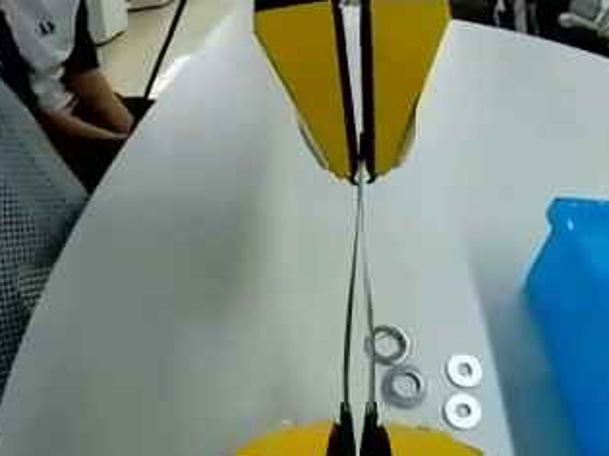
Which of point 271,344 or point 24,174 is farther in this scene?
point 24,174

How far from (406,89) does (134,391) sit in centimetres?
15.2

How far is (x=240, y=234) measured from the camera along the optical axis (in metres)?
0.217

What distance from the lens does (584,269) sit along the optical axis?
0.133m

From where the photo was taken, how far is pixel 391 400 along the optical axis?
15.0cm

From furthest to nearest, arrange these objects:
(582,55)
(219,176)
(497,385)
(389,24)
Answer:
(582,55)
(219,176)
(497,385)
(389,24)

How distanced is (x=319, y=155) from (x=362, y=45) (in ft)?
0.101

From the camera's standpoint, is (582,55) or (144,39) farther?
(144,39)

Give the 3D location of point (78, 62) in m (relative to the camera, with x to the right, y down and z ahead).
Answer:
(-0.478, -0.337, 0.703)

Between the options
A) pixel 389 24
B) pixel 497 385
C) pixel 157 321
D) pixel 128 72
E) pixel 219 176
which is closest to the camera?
pixel 389 24

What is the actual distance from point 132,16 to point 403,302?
4085mm

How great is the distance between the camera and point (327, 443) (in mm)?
91

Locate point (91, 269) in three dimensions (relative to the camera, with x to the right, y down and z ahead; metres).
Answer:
(-0.115, 0.021, 0.198)

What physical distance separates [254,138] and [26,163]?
160 millimetres

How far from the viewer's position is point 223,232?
21.9 centimetres

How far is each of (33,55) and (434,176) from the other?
0.697 meters

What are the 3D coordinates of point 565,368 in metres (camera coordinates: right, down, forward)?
(0.110, 0.061, 0.142)

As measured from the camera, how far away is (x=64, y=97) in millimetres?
689

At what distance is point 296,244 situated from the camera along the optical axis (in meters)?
0.213

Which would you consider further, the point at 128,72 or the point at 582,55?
the point at 128,72

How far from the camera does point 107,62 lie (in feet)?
7.797

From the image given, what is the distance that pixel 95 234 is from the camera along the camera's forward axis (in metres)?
0.217

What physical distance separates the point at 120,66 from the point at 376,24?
8.913 ft
